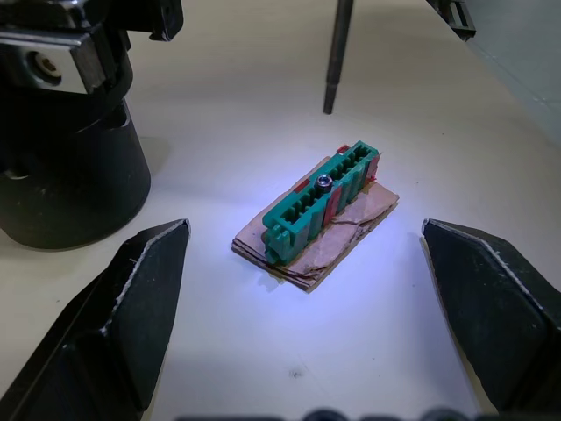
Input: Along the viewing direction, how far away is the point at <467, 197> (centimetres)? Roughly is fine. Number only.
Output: 12
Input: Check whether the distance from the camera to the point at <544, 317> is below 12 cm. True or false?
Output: true
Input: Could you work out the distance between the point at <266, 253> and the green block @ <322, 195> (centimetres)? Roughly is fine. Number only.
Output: 2
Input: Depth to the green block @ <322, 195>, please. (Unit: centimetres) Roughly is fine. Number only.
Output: 10
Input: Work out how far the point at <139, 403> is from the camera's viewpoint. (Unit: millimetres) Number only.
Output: 68
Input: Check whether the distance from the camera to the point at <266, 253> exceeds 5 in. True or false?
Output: false
